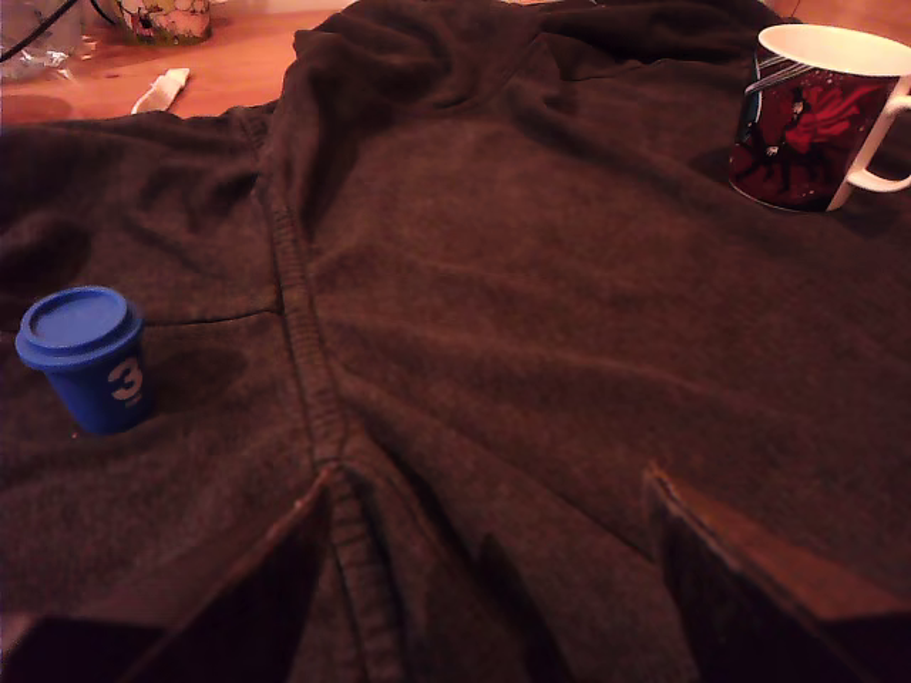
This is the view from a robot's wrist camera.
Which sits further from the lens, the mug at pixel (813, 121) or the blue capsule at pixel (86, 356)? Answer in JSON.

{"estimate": "mug"}

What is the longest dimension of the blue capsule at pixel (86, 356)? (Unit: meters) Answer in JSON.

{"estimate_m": 0.048}

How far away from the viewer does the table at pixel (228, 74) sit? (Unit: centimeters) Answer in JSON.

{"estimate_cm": 48.2}

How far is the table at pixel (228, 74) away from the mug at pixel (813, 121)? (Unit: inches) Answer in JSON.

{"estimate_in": 15.4}

